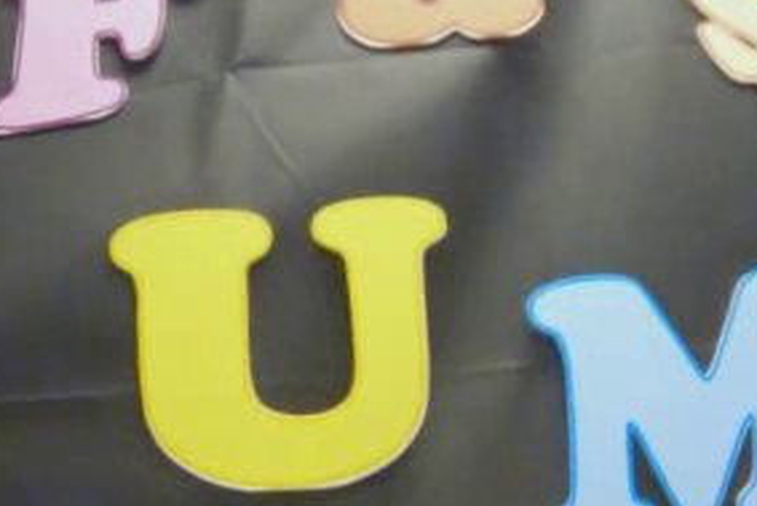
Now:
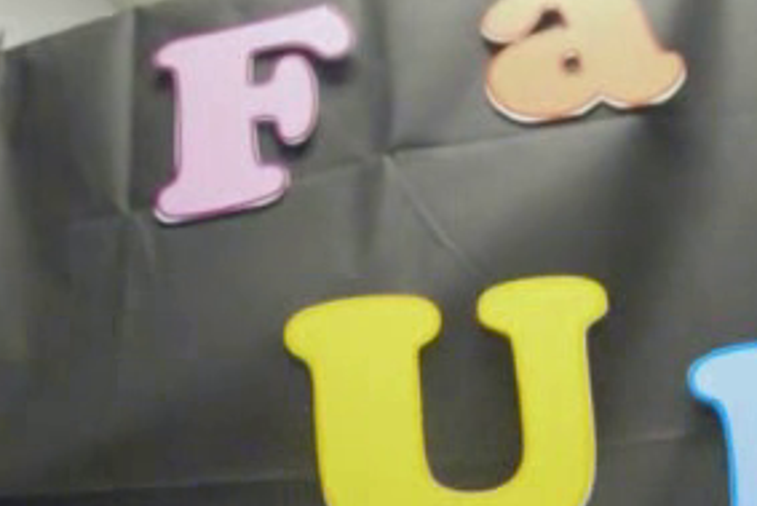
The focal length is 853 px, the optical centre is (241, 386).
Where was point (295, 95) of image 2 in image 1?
[142, 12]
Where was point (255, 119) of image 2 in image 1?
[99, 34]
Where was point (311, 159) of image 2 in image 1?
[152, 74]
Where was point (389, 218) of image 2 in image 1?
[227, 135]
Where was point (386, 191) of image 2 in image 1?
[226, 108]
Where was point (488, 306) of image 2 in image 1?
[322, 224]
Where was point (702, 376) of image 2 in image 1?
[541, 306]
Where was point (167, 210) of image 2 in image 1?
[0, 121]
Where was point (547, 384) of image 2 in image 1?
[380, 306]
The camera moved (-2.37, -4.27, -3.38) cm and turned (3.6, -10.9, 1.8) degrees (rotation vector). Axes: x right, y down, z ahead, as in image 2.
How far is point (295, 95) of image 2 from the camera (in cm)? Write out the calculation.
Same point in image 1: (142, 12)
Lens distortion: too large to triangulate
Estimated depth ≈ 110.4 cm
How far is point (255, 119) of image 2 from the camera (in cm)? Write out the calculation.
Same point in image 1: (99, 34)
Lens distortion: too large to triangulate
Estimated depth ≈ 111.6 cm
